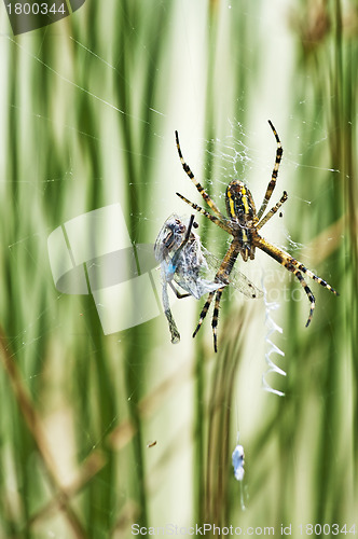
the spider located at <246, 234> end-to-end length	4.0 centimetres
